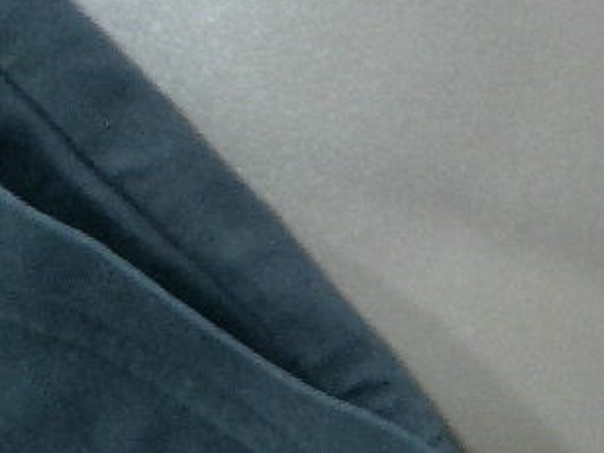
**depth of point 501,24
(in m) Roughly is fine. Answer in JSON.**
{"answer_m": 0.16}

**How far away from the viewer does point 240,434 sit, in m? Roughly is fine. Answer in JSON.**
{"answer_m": 0.17}

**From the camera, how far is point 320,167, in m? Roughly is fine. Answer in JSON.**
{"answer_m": 0.17}

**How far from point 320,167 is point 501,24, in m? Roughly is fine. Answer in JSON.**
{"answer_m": 0.04}

